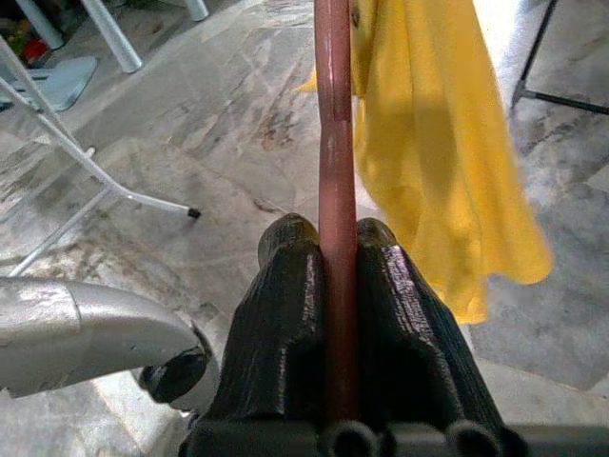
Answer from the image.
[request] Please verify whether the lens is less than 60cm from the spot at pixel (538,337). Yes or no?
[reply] no
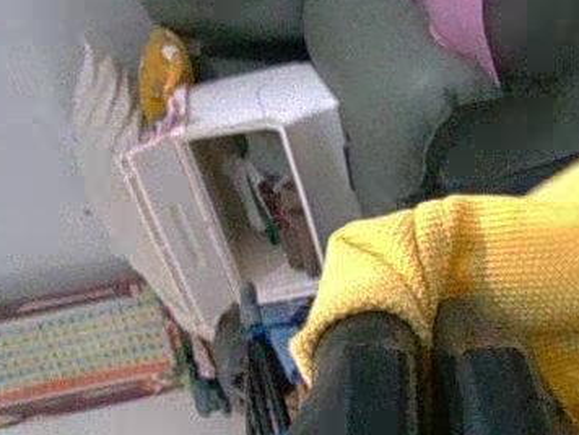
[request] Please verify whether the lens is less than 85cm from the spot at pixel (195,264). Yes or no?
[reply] no
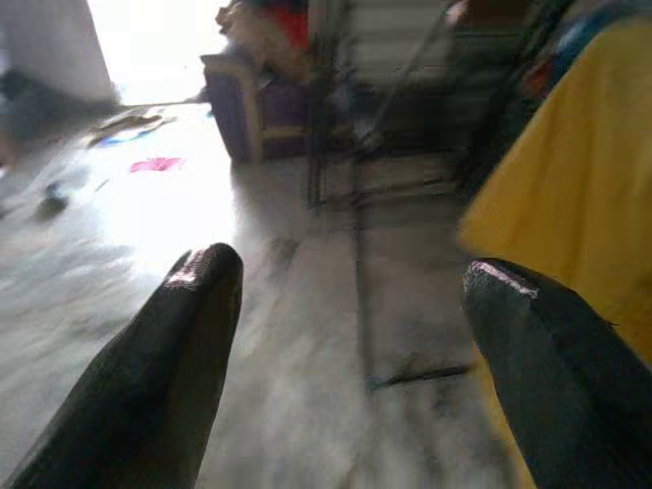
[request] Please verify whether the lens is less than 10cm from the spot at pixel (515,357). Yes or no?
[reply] yes
